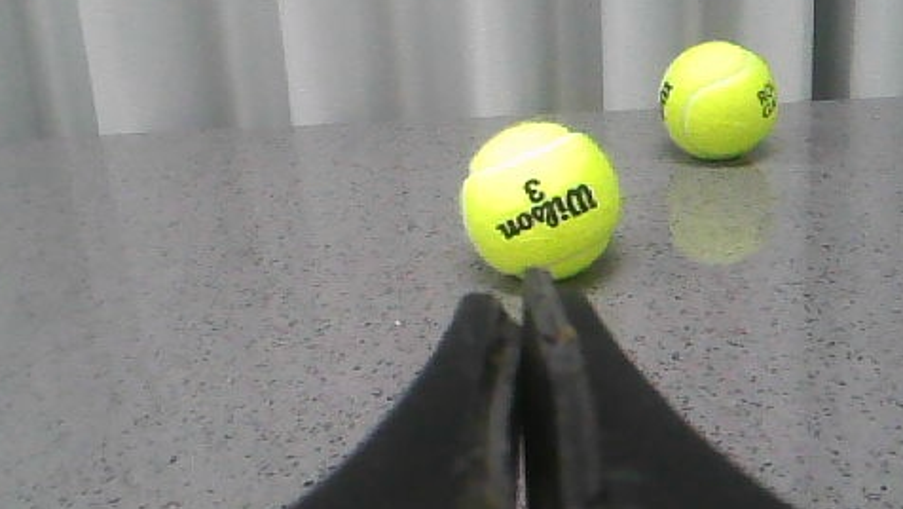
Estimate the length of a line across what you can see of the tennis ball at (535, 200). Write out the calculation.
Real span ≈ 6.6 cm
Endpoints: (461, 200), (619, 200)
Span in pixels = 619 - 461 = 158 px
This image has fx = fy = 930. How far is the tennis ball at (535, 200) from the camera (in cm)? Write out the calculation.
Distance = focal length · real span / span in pixels = 930 · 6.6 / 158 = 38.8 cm
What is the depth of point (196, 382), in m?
0.342
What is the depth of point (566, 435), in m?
0.082
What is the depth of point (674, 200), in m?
0.490
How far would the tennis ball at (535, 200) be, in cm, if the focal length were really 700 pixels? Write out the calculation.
Distance = focal length · real span / span in pixels = 700 · 6.6 / 158 = 29.2 cm
